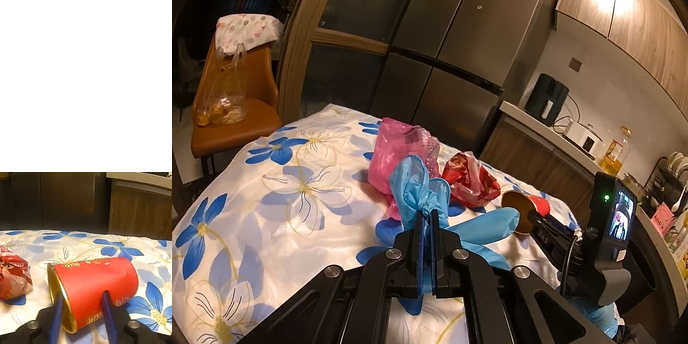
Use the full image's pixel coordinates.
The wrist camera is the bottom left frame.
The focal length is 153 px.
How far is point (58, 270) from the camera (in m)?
0.129
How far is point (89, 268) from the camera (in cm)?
14.1
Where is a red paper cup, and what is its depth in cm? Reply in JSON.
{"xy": [96, 280], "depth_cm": 13.1}
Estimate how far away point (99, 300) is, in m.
0.125
